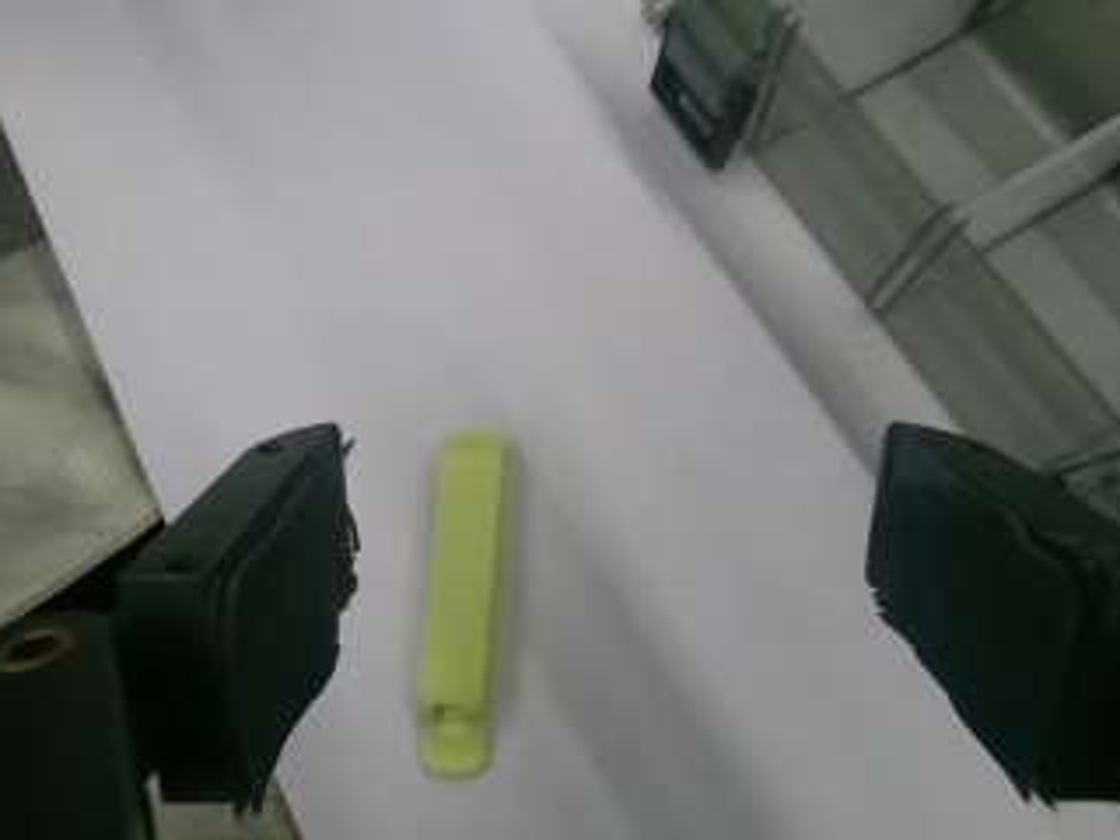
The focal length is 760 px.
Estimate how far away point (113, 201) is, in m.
0.188
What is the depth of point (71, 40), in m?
0.202
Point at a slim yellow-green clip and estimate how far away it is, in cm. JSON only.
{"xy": [456, 652], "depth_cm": 14.6}
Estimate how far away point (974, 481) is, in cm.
7.2
